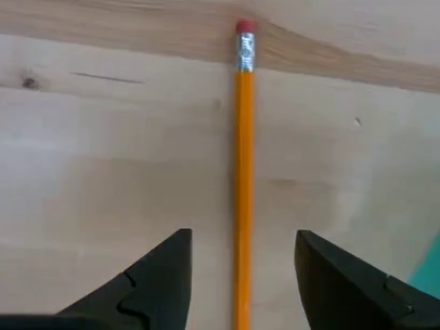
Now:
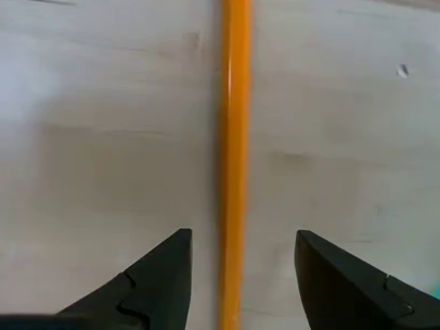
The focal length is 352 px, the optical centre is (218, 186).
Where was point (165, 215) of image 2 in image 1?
[194, 225]
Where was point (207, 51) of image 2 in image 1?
[226, 110]
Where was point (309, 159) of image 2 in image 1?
[297, 183]
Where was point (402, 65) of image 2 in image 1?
[356, 118]
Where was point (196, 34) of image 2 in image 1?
[219, 100]
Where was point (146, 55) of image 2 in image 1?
[186, 113]
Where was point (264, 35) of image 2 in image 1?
[263, 100]
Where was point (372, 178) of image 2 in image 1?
[344, 197]
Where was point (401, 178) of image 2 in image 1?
[365, 197]
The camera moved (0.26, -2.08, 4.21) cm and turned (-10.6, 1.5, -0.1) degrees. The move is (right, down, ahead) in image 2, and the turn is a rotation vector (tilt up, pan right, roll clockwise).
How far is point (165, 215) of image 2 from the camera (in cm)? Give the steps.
Match in image 1: (194, 225)
Lens distortion: small
Corrected for the turn = (194, 225) rotated by (10.6, -1.5, 0.1) degrees = (185, 160)
Shift in y = 160 - 215 = -55 px
Pixels from centre = 160 - 186 = -26 px
Depth = (focal length × move down - pixels from centre × move ahead) / shift = (352 × (-2.08) - (-26) × 4.21) / (-55) = (-732.16 - (-109.46)) / (-55) = -622.7 / (-55) = 11.3 cm
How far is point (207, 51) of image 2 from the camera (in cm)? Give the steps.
Match in image 1: (226, 110)
Lens distortion: small
Corrected for the turn = (226, 110) rotated by (10.6, -1.5, 0.1) degrees = (217, 38)
Shift in y = 38 - 51 = -13 px
Pixels from centre = 38 - 186 = -148 px
Depth = (focal length × move down - pixels from centre × move ahead) / shift = (352 × (-2.08) - (-148) × 4.21) / (-13) = (-732.16 - (-623.08)) / (-13) = -109.08 / (-13) = 8.4 cm
